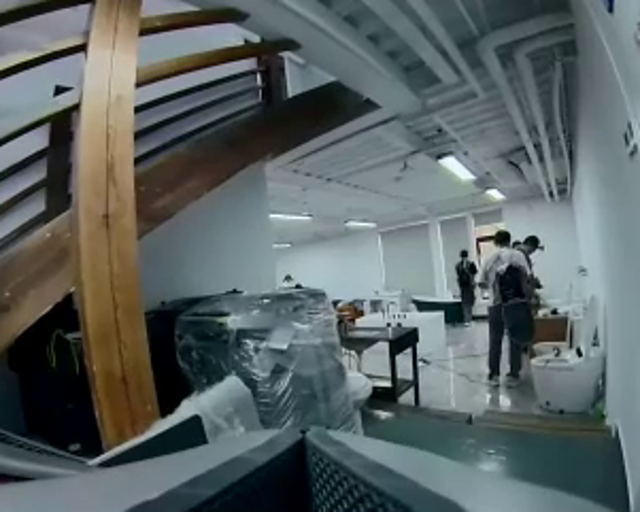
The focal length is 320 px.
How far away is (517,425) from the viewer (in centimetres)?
198.1

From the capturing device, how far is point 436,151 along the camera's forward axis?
3518mm

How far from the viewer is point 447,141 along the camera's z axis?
352.5cm

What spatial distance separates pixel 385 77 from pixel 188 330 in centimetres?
185.3

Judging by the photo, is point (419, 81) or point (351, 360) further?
point (351, 360)

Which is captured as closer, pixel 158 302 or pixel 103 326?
pixel 103 326

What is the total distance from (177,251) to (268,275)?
947 mm

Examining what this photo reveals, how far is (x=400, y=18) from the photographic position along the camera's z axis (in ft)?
4.364

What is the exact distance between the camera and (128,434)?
0.666m

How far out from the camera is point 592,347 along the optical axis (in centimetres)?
225.4

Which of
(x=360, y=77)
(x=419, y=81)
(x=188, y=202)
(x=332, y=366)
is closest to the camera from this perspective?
(x=188, y=202)

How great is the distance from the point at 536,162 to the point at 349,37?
2.897 m

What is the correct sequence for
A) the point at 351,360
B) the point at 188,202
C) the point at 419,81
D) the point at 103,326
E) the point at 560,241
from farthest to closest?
the point at 560,241, the point at 351,360, the point at 419,81, the point at 188,202, the point at 103,326

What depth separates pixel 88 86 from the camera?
696 mm

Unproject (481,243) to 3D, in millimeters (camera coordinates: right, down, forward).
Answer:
(2521, -212, 4767)

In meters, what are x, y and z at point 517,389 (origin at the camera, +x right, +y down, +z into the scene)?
(2.000, 1.322, 2.820)

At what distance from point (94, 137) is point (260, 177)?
7.732ft

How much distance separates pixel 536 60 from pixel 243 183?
2475 millimetres

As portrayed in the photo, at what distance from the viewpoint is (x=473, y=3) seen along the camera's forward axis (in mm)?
1405

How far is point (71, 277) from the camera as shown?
736 millimetres

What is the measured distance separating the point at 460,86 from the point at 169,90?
2.262 metres

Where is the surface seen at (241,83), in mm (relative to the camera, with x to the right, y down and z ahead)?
(-791, -1778, 3048)

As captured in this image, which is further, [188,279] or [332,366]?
[188,279]
